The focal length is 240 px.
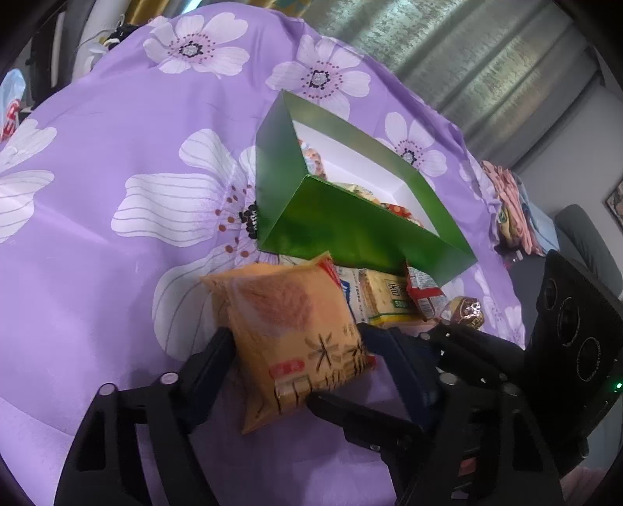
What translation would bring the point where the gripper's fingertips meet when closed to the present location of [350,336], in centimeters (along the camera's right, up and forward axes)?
(2.2, -0.2, -1.0)

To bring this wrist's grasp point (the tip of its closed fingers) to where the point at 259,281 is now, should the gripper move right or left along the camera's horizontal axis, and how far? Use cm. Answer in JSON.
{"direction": "left", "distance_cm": 2.5}

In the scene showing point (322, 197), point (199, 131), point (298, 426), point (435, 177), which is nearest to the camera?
point (298, 426)

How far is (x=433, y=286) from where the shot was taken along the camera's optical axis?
0.218m

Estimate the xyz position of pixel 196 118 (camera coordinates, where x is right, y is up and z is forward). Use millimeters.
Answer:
(-126, 165, 209)

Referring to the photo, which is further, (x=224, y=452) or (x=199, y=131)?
(x=199, y=131)

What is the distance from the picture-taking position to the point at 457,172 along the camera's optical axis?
0.563 meters

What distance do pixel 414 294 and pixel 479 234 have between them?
2.199 ft

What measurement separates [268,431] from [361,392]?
7.3cm

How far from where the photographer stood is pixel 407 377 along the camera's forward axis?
7.9 centimetres

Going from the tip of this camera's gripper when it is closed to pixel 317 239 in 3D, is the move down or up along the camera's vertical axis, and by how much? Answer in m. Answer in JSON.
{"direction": "up", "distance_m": 0.054}

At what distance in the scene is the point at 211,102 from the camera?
0.795 ft

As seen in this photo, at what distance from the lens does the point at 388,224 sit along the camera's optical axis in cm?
16.8

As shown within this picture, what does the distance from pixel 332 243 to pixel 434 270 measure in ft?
0.493

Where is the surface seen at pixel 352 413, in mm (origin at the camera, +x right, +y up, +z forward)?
(18, -61, 85)

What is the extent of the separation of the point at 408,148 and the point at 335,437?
0.628m

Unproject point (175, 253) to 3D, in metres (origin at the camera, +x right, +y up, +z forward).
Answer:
(-0.081, 0.007, 0.129)

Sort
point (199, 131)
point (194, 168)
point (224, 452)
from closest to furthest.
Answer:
point (224, 452) < point (194, 168) < point (199, 131)

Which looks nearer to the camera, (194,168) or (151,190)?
(151,190)

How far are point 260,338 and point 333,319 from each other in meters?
0.039

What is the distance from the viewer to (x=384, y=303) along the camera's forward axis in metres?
0.195

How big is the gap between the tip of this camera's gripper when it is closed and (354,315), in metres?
0.049

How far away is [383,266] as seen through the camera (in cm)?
22.1

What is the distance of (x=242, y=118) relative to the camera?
27.3cm

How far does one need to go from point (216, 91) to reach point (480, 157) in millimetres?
1393

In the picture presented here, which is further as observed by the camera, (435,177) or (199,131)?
(435,177)

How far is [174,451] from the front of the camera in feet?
0.128
